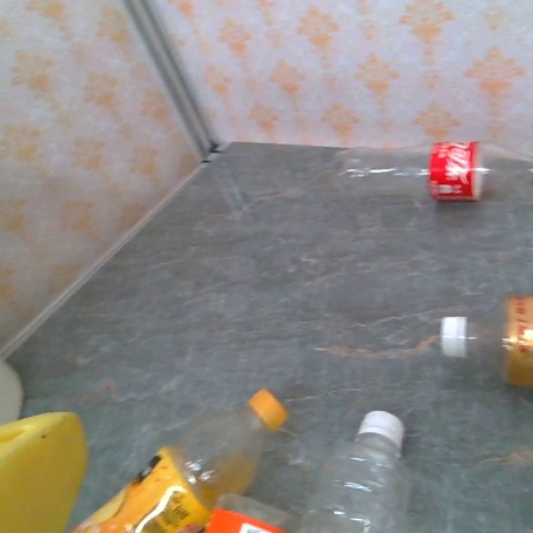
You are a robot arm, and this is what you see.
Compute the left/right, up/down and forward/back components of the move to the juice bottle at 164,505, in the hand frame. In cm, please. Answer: 9.5 left; 19.7 down; 12.6 forward
